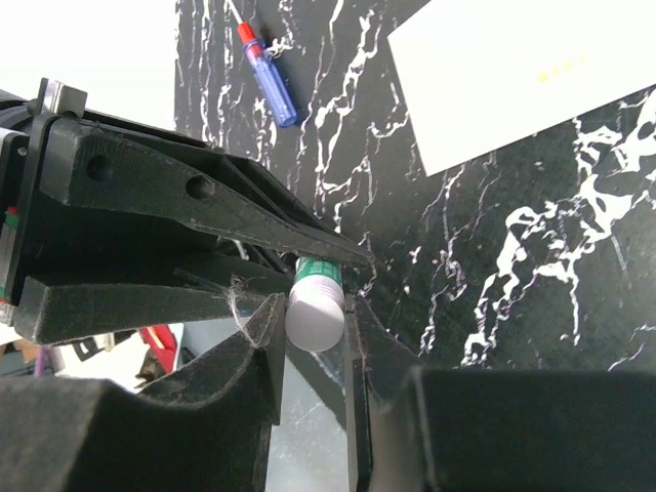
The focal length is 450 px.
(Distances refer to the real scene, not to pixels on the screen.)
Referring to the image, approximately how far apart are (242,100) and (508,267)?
0.371 m

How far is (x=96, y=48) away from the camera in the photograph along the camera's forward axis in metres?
0.635

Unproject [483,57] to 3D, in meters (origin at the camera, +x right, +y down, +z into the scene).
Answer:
(0.098, -0.119, 0.277)

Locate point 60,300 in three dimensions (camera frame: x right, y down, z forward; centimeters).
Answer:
(-8.2, 1.7, 13.8)

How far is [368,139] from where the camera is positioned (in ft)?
1.237

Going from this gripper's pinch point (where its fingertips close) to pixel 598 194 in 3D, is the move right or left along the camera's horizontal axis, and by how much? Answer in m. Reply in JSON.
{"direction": "right", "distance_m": 0.155}

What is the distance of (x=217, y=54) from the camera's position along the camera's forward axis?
0.551 metres

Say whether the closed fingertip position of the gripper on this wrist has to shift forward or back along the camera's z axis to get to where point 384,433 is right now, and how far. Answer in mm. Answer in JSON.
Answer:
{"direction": "back", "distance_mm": 98}

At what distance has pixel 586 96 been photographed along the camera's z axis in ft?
0.771

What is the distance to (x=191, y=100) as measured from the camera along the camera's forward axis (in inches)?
25.37

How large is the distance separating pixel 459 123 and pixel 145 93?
1.895ft

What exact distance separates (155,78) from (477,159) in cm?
58.7

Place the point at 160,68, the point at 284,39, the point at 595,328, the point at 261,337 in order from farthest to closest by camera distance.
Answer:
1. the point at 160,68
2. the point at 284,39
3. the point at 595,328
4. the point at 261,337

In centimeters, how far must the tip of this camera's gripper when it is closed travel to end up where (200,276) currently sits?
5.3

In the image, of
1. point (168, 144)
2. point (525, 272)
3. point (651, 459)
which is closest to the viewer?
point (651, 459)

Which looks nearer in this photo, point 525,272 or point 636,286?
point 636,286

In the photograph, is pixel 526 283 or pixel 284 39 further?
pixel 284 39

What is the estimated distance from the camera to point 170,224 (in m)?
0.180

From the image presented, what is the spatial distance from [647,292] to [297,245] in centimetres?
19.6

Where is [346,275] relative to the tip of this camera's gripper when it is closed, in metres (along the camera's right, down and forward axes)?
(0.023, 0.010, 0.293)

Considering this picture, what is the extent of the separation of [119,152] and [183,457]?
0.347ft

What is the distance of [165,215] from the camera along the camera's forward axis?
0.494 feet

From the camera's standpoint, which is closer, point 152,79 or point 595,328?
point 595,328

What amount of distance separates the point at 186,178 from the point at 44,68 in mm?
612

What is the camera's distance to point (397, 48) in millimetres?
330

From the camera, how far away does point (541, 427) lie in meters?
0.030

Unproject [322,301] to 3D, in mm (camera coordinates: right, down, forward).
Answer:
(-2, 18, 141)
